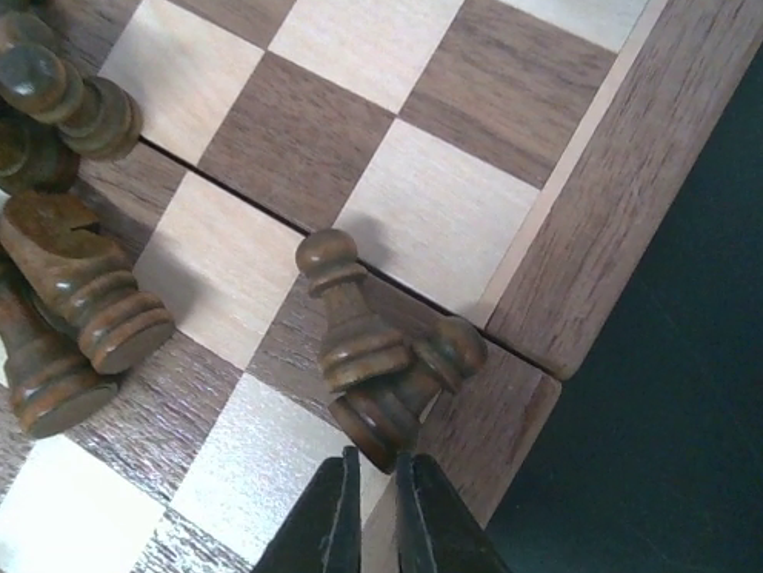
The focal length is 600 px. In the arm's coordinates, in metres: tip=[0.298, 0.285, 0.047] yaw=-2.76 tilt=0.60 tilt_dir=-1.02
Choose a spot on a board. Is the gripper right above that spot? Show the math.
Board: pixel (399, 76)
Where the gripper would land: (377, 486)
Offset right in the image ≈ 0.004 m
Offset up in the image ≈ 0.075 m
Image right, in the arm's axes = (cos(yaw), sin(yaw)) = (cos(-2.76), sin(-2.76)) = (-0.928, -0.372)
Image up, in the arm's axes = (-sin(yaw), cos(yaw)) = (0.372, -0.928)
Move = offset right * image right + offset up * image up = 0.004 * (-0.928, -0.372) + 0.075 * (0.372, -0.928) = (0.024, -0.071) m
Target = tip + move = (0.298, 0.285) + (0.024, -0.071) = (0.322, 0.214) m
Length of the move = sqrt(0.024^2 + (-0.071)^2) = 0.075 m
Lined up (within 0.02 m)? 0.075 >= 0.02, so no
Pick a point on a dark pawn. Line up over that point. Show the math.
Dark pawn: pixel (363, 348)
Where the gripper would land: (377, 486)
Offset right in the image ≈ -0.002 m
Offset up in the image ≈ 0.022 m
Image right, in the arm's axes = (cos(yaw), sin(yaw)) = (cos(-2.76), sin(-2.76)) = (-0.928, -0.372)
Image up, in the arm's axes = (-sin(yaw), cos(yaw)) = (0.372, -0.928)
Move = offset right * image right + offset up * image up = -0.002 * (-0.928, -0.372) + 0.022 * (0.372, -0.928) = (0.010, -0.020) m
Target = tip + move = (0.298, 0.285) + (0.010, -0.020) = (0.308, 0.265) m
Length of the move = sqrt(0.010^2 + (-0.020)^2) = 0.022 m
Lined up before the move (within 0.02 m)? 0.022 >= 0.02, so no
